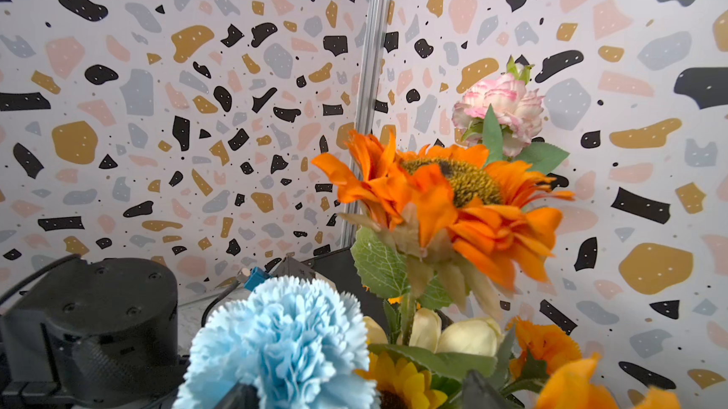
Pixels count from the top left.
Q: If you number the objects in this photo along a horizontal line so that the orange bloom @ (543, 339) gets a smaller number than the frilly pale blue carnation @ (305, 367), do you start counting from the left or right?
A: right
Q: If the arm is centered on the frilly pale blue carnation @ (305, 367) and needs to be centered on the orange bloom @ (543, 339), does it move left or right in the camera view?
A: right
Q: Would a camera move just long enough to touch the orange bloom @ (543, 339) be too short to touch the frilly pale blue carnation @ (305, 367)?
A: no
